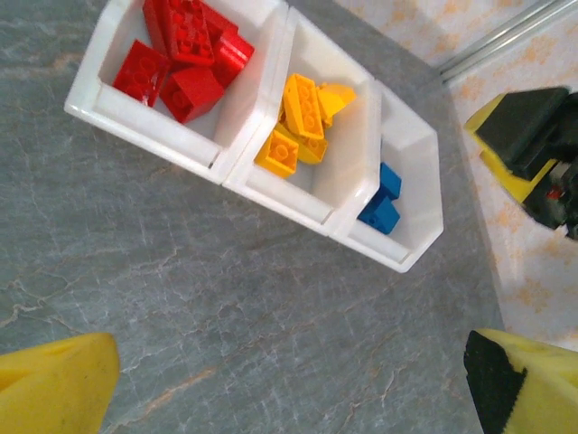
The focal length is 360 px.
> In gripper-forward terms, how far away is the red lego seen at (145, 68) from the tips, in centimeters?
23.6
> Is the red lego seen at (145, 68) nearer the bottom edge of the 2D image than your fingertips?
no
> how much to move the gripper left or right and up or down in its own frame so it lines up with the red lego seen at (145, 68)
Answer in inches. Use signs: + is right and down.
(-4.6, -2.2)
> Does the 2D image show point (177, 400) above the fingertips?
no
